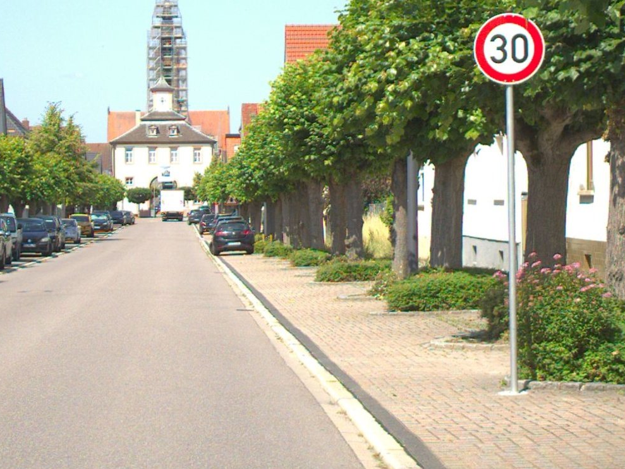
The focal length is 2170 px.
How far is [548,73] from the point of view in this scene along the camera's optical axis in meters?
18.3

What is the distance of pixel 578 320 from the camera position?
18.7 m

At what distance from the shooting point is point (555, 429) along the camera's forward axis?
16369mm

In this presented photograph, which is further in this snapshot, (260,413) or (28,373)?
(28,373)

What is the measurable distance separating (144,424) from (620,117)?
582 centimetres

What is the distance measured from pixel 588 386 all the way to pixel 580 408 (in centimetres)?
60

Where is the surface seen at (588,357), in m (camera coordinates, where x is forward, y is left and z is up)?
(18.59, -2.35, -1.04)

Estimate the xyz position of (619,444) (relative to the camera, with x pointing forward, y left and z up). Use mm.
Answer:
(15189, -2135, -1449)

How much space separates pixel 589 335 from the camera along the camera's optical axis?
60.9ft

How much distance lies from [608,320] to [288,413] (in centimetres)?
284

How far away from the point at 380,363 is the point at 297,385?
272 centimetres

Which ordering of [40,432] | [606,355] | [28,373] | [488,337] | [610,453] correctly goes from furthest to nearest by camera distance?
[488,337] > [28,373] > [606,355] > [40,432] > [610,453]

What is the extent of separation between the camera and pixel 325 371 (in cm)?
2353

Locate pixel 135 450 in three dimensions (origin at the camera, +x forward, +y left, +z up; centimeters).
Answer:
(1489, 122, -148)

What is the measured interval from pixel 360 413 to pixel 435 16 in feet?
22.9

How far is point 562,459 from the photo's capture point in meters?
14.4

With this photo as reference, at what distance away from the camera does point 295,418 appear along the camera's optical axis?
17.7 metres

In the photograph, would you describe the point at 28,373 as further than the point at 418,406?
Yes

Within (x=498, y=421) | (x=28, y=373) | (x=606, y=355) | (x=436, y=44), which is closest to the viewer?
(x=498, y=421)

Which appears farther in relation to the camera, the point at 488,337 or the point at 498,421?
the point at 488,337

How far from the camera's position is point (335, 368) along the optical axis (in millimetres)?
23869

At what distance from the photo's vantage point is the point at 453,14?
79.1ft

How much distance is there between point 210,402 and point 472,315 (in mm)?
13183
